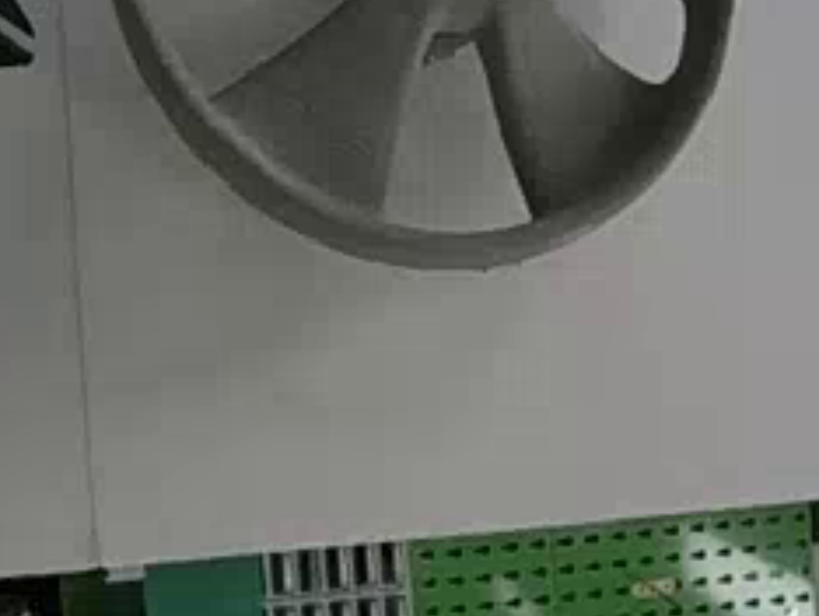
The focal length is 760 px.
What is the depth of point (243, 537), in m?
0.423
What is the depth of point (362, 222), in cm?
30.9
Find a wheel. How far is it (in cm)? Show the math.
Location: (292, 134)
Endpoints: (152, 87), (712, 87)
Span in pixels = 712 - 152 = 560 px
Actual span ≈ 25.3 cm
Distance from the camera = focal length * actual span / span in pixels = 760 * 25.3 / 560 = 34.3 cm
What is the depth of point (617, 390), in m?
0.443
